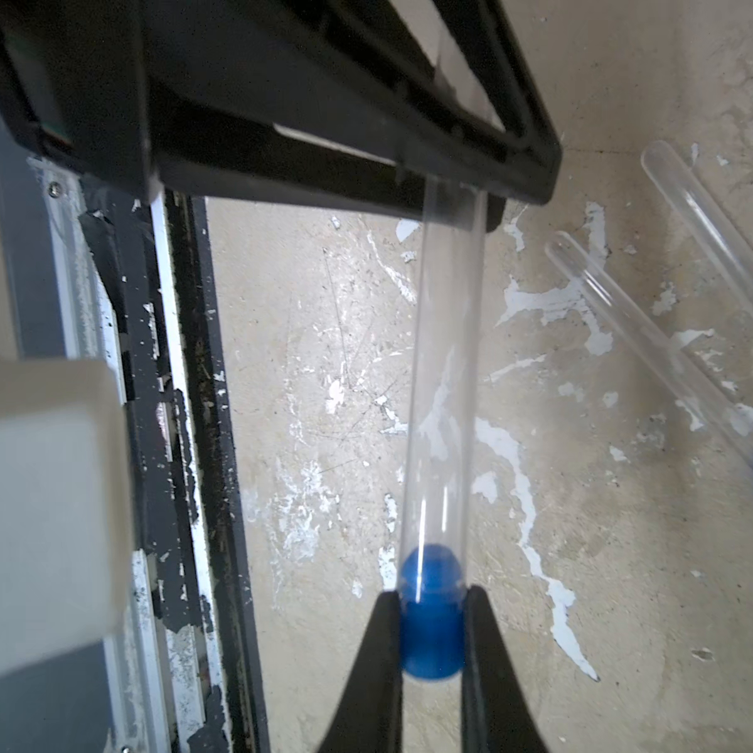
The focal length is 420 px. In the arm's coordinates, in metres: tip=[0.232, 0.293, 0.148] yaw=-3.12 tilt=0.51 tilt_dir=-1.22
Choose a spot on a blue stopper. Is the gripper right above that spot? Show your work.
Blue stopper: at (433, 629)
Going straight down, the gripper lands at: (472, 479)
Error right in the picture ≈ 0.003 m
Error up in the picture ≈ 0.005 m (measured parallel to the ground, though from here the point appears below the landing spot)
Picture right, in the arm's axes = (cos(yaw), sin(yaw)) = (cos(-3.12), sin(-3.12)) = (-1.000, -0.022)
Picture up, in the arm's axes = (-sin(yaw), cos(yaw)) = (0.022, -1.000)
Move = error right × picture right + error up × picture up = 0.003 × (-1.000, -0.022) + 0.005 × (0.022, -1.000) = (-0.003, -0.005) m
New position = tip + move = (0.232, 0.293) + (-0.003, -0.005) = (0.229, 0.288) m
Length of the move = √((-0.003)² + (-0.005)²) = 0.006 m
Lined up (within 0.02 m)? 0.006 < 0.02, so yes
